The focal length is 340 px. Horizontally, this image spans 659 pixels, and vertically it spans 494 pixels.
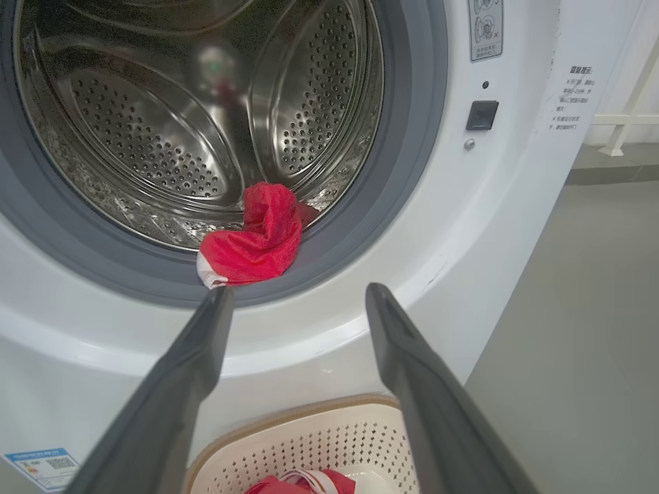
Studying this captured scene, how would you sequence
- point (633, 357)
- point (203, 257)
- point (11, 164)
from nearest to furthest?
point (11, 164) → point (203, 257) → point (633, 357)

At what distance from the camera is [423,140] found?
294 mm

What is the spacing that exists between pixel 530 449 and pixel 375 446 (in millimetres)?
286

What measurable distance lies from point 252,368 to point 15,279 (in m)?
0.246

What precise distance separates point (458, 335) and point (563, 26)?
30.7 cm

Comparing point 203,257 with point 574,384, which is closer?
point 203,257

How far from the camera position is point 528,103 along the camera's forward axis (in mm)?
275

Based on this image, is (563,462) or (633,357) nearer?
(563,462)

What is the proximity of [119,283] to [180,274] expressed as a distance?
57mm

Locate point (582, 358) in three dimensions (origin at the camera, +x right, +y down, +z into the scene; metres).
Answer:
(0.561, 0.248, 0.754)

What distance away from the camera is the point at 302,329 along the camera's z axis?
381 millimetres

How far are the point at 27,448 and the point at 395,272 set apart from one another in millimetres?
472

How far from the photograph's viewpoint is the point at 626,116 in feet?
4.454

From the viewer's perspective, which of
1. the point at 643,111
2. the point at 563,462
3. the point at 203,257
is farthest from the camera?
the point at 643,111

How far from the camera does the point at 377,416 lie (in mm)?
453

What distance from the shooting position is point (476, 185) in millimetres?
319

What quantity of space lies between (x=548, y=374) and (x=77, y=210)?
853mm

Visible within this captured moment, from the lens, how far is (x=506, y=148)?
0.298 m

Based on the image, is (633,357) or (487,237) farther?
(633,357)

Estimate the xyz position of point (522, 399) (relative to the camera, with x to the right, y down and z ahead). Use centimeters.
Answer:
(36.8, 29.1, 63.9)

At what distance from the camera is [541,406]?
0.632 m

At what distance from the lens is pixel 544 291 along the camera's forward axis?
3.097 feet

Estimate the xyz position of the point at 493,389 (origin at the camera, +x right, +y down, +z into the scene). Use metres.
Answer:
(0.318, 0.275, 0.649)
